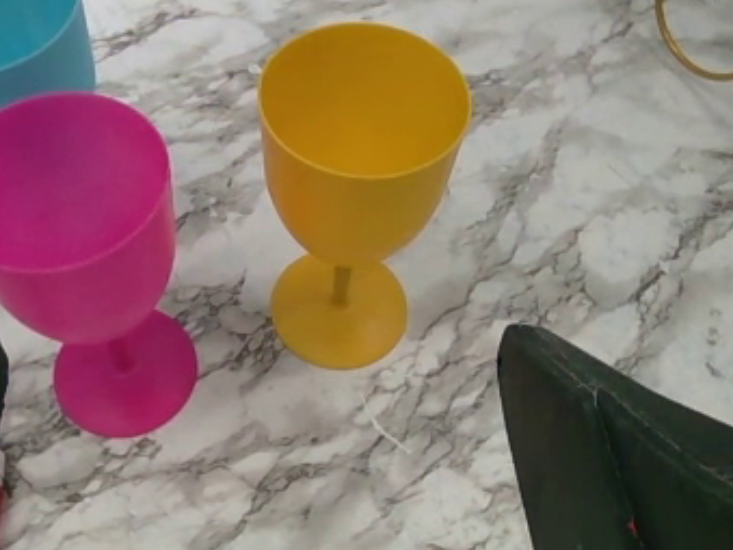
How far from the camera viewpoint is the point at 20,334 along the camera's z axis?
44.1cm

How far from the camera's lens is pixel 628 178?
53.0 centimetres

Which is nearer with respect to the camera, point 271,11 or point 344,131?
point 344,131

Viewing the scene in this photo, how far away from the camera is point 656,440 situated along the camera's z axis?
95 millimetres

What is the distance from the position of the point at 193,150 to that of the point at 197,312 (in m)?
0.114

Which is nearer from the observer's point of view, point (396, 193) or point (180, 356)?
point (396, 193)

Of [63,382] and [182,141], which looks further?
[182,141]

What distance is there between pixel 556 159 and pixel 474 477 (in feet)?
0.697

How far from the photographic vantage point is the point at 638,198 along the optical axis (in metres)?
0.523

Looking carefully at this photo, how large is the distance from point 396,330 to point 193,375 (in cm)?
11.1

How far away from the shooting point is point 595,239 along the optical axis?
1.656 feet

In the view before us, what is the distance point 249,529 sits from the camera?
1.318 ft

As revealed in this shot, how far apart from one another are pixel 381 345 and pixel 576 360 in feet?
1.091

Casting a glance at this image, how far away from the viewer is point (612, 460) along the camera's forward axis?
0.340ft

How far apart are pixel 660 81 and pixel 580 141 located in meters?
0.083

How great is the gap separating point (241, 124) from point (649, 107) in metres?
0.265

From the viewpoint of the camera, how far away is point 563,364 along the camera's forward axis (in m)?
0.123

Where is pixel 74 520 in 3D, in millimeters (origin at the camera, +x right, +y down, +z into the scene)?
(-139, 117, 396)

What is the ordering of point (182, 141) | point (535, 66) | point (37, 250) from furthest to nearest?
1. point (535, 66)
2. point (182, 141)
3. point (37, 250)

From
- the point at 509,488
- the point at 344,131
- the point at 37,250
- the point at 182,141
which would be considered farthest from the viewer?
the point at 182,141

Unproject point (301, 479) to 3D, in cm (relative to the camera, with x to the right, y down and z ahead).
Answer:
(-3.2, 9.9, 41.6)

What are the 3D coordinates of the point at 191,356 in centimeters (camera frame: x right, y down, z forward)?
(-9.2, 4.2, 44.2)

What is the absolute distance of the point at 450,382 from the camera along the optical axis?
451 millimetres
